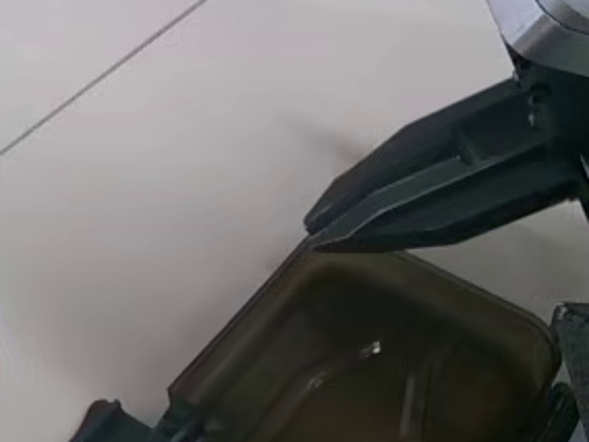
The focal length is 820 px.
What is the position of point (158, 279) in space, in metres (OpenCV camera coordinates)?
(-0.042, 0.018, 0.248)

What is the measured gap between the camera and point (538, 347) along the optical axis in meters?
0.231

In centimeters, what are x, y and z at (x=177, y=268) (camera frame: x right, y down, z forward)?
(-3.7, 1.5, 25.1)

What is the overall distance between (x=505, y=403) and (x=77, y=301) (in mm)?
124

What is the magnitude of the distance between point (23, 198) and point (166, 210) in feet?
0.163

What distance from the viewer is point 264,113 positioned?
12.24 inches

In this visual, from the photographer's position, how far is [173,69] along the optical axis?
0.328 metres

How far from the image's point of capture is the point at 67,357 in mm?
225

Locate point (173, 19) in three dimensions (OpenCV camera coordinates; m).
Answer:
(-0.053, -0.086, 0.354)

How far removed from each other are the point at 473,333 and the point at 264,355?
0.059 metres

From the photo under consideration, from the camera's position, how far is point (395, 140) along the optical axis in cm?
22.9

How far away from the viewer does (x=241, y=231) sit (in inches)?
10.41

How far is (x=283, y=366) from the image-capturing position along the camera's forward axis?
0.731 feet

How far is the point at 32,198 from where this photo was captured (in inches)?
10.67

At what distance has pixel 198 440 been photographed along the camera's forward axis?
20.6 cm

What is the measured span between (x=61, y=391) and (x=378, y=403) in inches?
3.39

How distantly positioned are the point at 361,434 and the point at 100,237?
0.106 meters
